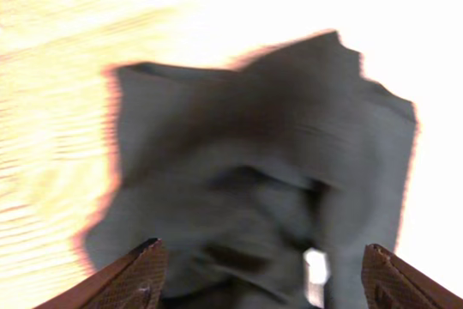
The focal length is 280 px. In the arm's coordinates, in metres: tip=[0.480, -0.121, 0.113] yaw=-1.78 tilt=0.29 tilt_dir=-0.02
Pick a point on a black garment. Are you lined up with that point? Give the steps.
Black garment: pixel (266, 147)
Spot straight below the gripper: (273, 174)
Offset right in the picture ≈ -0.005 m
Offset up in the picture ≈ 0.019 m
Picture right, in the arm's axes = (cos(yaw), sin(yaw)) = (cos(-1.78), sin(-1.78)) = (-0.208, -0.978)
Picture up, in the arm's axes = (-sin(yaw), cos(yaw)) = (0.978, -0.208)
Move = offset right × picture right + offset up × picture up = -0.005 × (-0.208, -0.978) + 0.019 × (0.978, -0.208) = (0.020, 0.001) m
New position = tip + move = (0.480, -0.121) + (0.020, 0.001) = (0.500, -0.120) m
Length of the move = √(0.020² + 0.001²) = 0.02002 m
Lined up (within 0.02 m)? 0.02002 ≥ 0.02, so no
